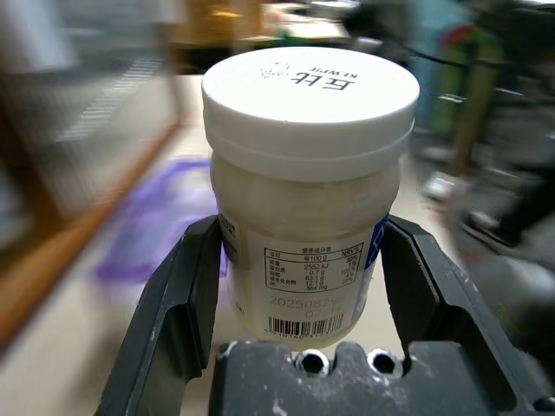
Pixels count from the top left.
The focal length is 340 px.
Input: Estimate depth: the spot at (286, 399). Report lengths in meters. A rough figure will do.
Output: about 0.06 meters
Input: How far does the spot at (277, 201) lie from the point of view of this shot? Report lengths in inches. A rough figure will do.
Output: about 3 inches
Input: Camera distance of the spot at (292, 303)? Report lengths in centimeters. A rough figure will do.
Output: about 10 centimeters
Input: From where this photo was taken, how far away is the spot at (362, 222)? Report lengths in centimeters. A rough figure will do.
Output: about 8 centimeters
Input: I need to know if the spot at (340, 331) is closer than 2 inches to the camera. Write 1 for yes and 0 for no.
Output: 0
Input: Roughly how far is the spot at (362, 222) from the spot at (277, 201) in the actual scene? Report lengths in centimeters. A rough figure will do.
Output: about 2 centimeters
